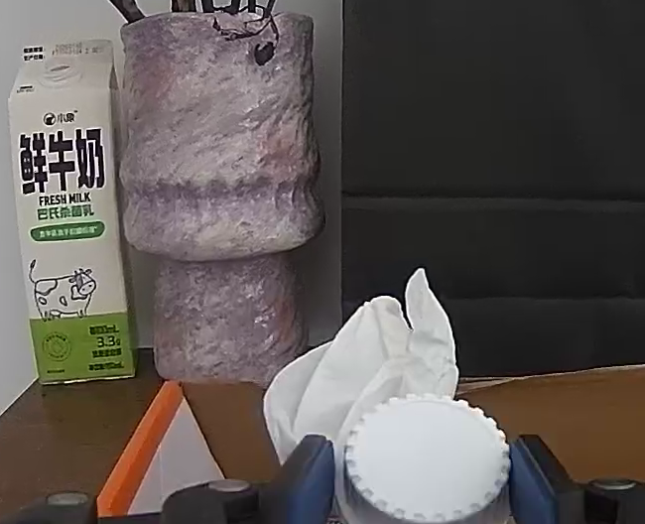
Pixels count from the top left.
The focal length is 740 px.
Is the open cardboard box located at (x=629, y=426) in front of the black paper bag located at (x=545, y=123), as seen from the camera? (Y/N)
Y
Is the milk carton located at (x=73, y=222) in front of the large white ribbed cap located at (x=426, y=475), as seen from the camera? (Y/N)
N
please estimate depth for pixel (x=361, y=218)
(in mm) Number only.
445
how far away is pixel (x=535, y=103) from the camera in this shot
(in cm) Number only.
42.6
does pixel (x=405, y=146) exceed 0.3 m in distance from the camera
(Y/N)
Y
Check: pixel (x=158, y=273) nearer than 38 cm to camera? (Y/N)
N
